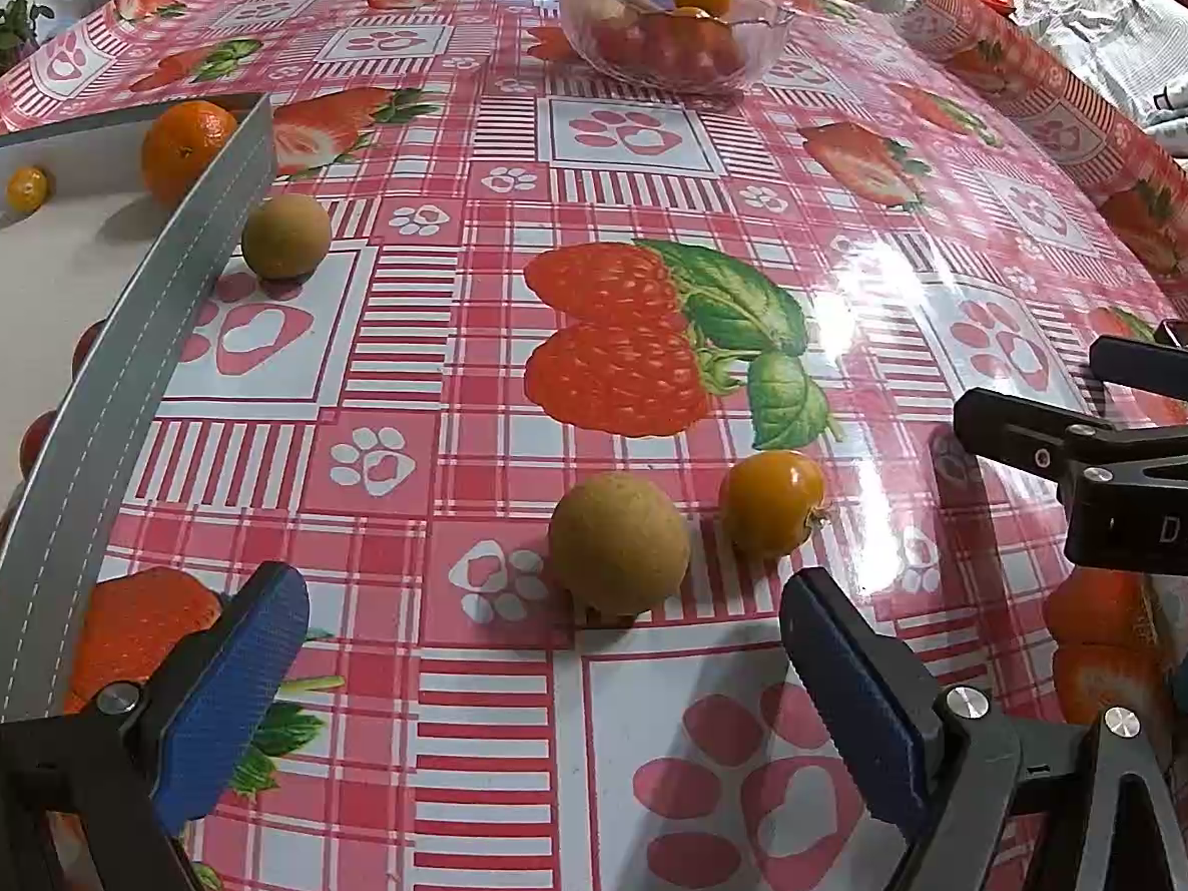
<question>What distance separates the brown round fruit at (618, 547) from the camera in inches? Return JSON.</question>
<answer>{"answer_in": 4.2}</answer>
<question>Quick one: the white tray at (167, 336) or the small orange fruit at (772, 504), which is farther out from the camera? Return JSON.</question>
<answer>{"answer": "white tray"}</answer>
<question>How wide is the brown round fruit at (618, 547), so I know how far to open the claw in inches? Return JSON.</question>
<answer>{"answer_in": 1.1}</answer>
